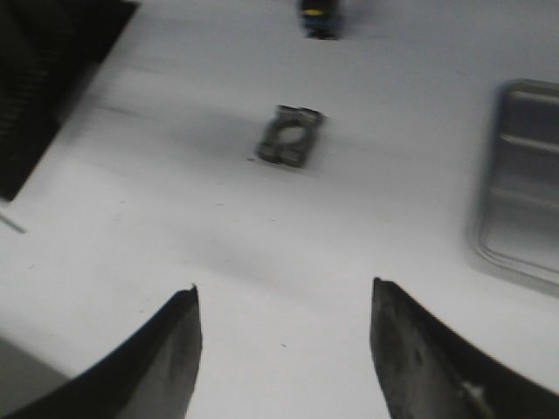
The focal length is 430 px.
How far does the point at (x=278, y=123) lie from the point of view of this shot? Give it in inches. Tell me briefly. The distance from the camera to the point at (x=278, y=123) is 14.5 inches.
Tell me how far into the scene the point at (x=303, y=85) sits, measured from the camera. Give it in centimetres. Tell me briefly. The estimated depth of the point at (x=303, y=85) from the camera is 39.3 centimetres.
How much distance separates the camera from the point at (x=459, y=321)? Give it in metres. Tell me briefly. Looking through the camera, the point at (x=459, y=321) is about 0.277 metres away.
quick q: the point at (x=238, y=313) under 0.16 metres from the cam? No.
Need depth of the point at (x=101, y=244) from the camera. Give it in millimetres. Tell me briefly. Looking through the camera, the point at (x=101, y=244) is about 367 millimetres away.
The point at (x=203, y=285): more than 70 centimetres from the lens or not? No.
